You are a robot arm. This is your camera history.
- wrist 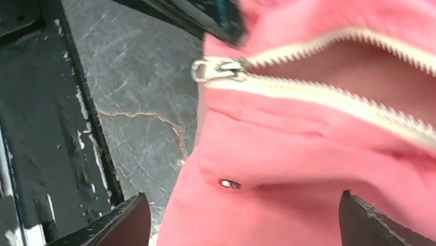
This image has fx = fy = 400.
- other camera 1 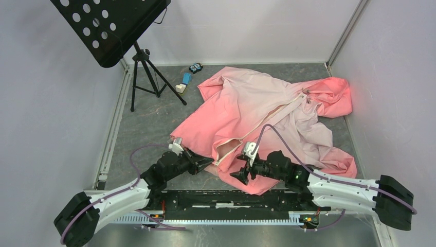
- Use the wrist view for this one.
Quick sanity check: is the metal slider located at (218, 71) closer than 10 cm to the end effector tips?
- Yep.
